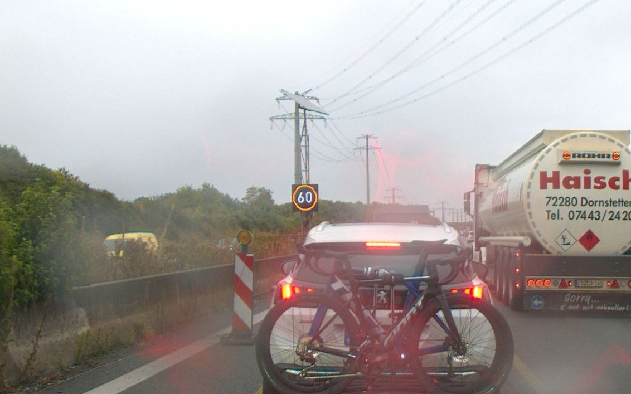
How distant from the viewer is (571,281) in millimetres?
15673

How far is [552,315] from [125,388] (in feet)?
31.8

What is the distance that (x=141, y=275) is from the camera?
14.1 meters

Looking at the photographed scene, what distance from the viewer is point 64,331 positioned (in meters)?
10.5

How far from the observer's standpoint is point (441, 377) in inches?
229

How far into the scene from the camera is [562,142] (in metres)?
15.9

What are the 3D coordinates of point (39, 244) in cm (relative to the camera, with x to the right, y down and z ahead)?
(-291, 48, 990)

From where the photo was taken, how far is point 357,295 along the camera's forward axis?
5.96 metres

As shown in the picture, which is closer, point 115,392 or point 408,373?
point 408,373

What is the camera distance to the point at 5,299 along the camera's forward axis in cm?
869

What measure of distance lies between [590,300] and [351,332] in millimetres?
10538

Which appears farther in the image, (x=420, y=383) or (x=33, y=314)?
(x=33, y=314)

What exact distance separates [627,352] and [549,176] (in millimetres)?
5186

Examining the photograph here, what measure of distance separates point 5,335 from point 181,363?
252 centimetres

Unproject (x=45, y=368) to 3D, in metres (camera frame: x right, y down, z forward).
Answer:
(-2.78, 1.70, 9.62)

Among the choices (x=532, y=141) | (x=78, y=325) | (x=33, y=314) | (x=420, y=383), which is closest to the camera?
(x=420, y=383)

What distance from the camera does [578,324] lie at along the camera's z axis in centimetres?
1520

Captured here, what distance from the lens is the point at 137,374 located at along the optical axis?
31.9 feet

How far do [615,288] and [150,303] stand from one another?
26.2 ft

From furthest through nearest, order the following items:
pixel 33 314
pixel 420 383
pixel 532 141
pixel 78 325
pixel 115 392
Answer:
pixel 532 141
pixel 78 325
pixel 33 314
pixel 115 392
pixel 420 383

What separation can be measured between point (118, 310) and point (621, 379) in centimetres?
655

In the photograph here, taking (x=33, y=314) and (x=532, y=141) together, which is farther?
(x=532, y=141)

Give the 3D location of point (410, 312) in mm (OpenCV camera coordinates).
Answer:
(643, 748, 6057)
